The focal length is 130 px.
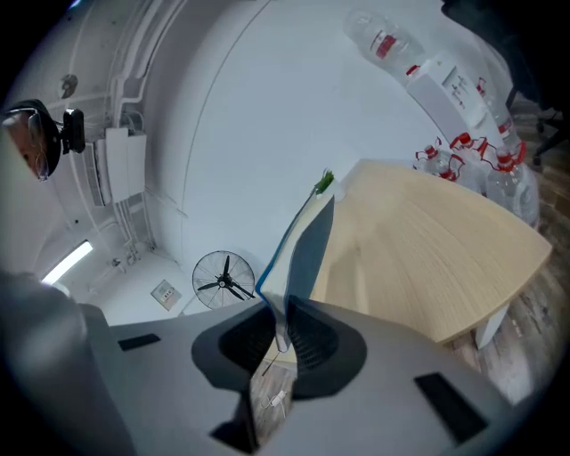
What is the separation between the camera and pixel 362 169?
619 millimetres

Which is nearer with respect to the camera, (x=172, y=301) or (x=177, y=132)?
(x=177, y=132)

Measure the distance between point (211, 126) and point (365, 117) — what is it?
3.981ft

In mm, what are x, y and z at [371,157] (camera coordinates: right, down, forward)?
(588, -488, 746)

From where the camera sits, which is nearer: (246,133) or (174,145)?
(246,133)

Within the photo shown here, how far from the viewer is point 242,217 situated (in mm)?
1328

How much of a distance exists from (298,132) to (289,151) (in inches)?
5.96

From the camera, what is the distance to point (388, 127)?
24.03 inches

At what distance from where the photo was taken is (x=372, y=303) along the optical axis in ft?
0.557

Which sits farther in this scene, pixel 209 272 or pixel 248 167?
pixel 209 272

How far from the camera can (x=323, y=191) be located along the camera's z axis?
2.068ft

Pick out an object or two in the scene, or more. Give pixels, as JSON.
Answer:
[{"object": "notebook", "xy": [307, 250]}]

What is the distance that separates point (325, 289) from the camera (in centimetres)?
30.2

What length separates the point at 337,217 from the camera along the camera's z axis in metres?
0.544

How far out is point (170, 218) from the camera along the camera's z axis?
179.1 centimetres

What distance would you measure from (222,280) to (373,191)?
5.314ft

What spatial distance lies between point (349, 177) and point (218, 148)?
1.099 meters

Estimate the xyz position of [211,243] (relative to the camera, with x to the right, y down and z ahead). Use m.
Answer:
(-0.993, 0.187, 1.712)
